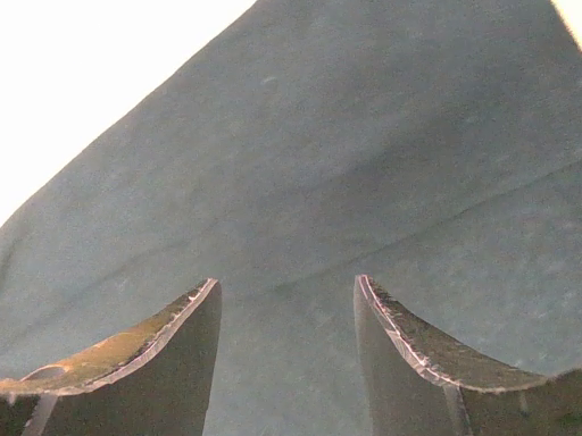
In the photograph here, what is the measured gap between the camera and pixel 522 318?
0.205 metres

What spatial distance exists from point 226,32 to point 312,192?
0.264ft

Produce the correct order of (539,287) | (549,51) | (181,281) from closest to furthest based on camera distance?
(549,51) → (539,287) → (181,281)

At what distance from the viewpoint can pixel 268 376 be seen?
0.809 ft

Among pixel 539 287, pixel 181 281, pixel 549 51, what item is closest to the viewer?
pixel 549 51

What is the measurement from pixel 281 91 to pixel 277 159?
31 mm

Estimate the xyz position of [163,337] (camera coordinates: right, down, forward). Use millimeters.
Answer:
(-27, 25, 94)

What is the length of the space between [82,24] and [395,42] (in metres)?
0.146

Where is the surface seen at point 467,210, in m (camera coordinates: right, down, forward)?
(0.078, -0.003, 0.196)

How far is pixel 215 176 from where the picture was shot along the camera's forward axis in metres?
0.221

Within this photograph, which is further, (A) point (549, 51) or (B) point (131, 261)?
(B) point (131, 261)

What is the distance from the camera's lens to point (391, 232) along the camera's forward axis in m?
0.208

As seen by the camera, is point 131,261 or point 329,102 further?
point 131,261

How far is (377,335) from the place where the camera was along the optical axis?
0.100m

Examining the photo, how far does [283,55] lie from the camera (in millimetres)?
197

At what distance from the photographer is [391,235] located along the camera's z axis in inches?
8.18

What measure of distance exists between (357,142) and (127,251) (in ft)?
0.448

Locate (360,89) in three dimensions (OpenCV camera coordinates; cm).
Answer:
(3.0, -5.5, 19.3)

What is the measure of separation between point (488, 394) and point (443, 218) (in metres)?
0.167

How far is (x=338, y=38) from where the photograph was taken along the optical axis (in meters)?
0.189

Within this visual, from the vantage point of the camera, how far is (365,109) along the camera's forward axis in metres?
0.195

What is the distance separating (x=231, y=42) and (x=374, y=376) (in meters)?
0.156

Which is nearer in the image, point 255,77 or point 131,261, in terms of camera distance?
point 255,77
